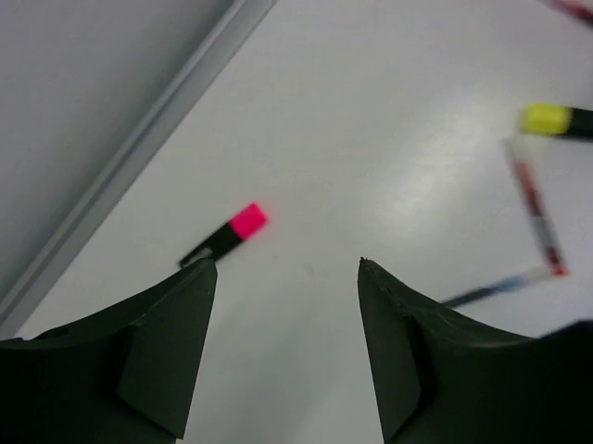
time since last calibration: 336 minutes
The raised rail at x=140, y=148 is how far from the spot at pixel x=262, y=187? 0.154m
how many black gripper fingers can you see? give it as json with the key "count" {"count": 2}
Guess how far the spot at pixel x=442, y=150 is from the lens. 0.363m
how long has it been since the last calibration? it's been 336 minutes since the last calibration.
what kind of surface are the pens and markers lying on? they're lying on a smooth, pale, slightly shiny surface.
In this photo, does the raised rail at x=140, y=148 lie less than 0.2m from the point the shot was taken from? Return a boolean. False
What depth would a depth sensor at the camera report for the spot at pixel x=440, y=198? 0.358m
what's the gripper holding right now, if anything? nothing, it's empty
